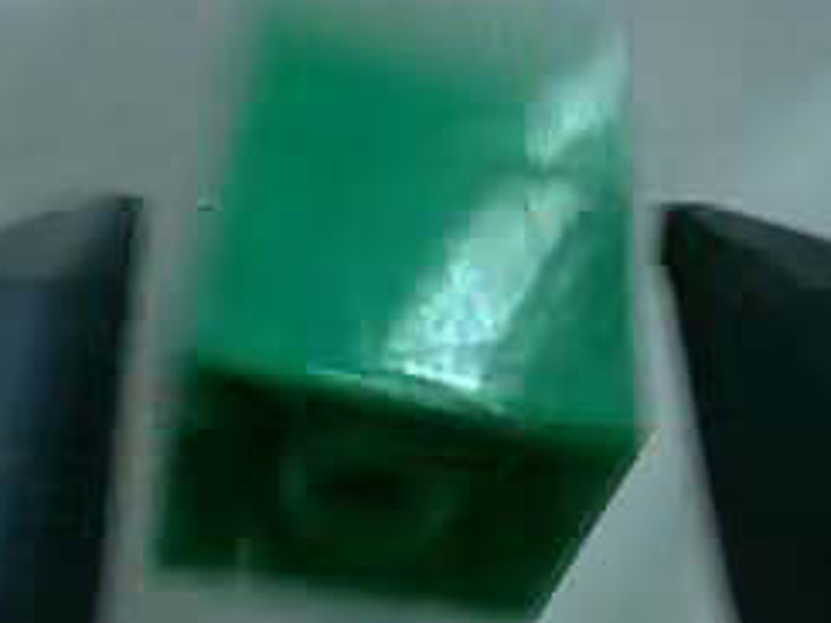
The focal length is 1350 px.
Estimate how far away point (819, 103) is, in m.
0.189
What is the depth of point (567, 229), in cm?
10.3
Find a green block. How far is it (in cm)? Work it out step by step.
Pixel: (410, 386)
Edges: (194, 265), (632, 329)
Apparent size = √((632 − 194)² + (329 − 265)²) = 443 px
Physical size ≈ 3.2 cm
Distance = focal length × physical size / apparent size = 1350 × 3.2 / 443 = 9.8 cm
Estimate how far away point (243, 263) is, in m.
0.096
